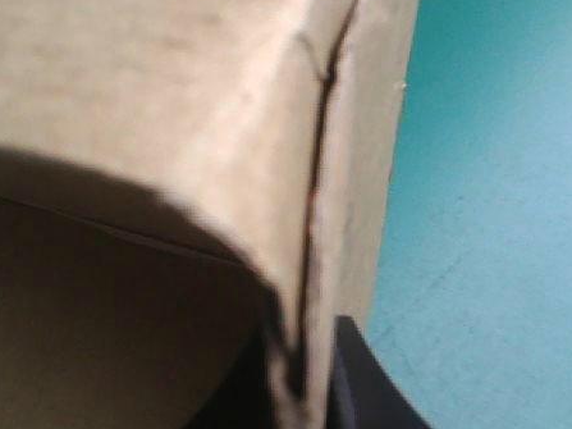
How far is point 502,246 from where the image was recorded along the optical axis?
0.315 metres

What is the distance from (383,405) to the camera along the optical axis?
0.088 m

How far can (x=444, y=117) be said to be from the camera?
14.19 inches

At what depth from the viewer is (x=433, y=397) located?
0.272 m

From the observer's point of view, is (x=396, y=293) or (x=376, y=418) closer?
(x=376, y=418)

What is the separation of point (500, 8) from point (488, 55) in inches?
1.98

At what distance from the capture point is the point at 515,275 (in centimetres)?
30.6

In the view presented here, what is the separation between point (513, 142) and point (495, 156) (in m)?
0.016

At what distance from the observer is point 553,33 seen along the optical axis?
40.8 centimetres

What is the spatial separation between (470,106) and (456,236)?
92 millimetres

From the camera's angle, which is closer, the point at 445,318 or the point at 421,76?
the point at 445,318

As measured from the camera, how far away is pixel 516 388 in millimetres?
276

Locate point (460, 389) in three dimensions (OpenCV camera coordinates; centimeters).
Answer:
(7.5, 7.5, 27.4)

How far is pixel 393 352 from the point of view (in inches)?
11.06

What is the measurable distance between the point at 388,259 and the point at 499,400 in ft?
0.258

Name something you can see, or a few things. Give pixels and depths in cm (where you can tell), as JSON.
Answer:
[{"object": "box", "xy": [120, 60]}, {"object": "bare counter", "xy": [556, 238], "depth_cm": 32.0}]

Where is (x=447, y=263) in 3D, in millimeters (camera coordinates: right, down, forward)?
(79, 24, 308)

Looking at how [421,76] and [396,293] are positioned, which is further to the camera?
[421,76]
